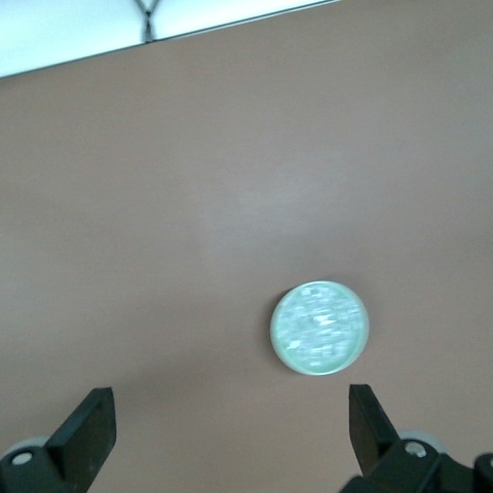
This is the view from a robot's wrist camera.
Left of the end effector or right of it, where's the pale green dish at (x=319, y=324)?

Right

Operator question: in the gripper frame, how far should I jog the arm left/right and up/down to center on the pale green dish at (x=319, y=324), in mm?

Right 104 millimeters and down 100 millimeters

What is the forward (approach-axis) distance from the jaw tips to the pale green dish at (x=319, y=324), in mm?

410 millimeters

